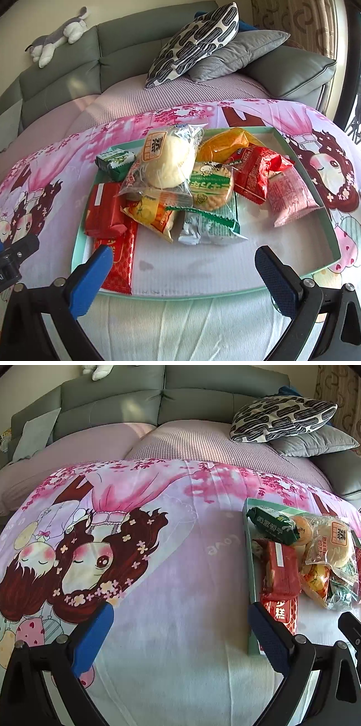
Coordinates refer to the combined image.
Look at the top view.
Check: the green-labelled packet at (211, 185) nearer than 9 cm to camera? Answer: no
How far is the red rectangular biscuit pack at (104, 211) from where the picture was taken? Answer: 17.5 cm
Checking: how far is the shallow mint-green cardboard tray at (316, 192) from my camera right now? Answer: 15.9 cm
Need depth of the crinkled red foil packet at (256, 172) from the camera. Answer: 15.8 cm
